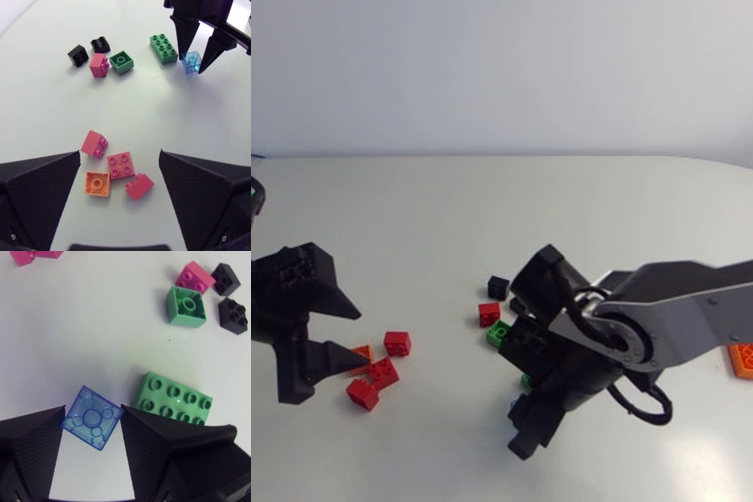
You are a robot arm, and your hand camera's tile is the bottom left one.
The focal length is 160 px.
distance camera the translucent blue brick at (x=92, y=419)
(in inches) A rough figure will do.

3in

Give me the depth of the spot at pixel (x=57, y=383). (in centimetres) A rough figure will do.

13cm

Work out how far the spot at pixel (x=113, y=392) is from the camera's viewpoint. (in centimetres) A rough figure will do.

13cm

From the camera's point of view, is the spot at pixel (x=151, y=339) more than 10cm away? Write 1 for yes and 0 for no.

1

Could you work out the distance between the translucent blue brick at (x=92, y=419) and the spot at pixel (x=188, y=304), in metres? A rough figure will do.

0.13m

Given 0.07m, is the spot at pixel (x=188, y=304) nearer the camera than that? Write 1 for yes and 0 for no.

0

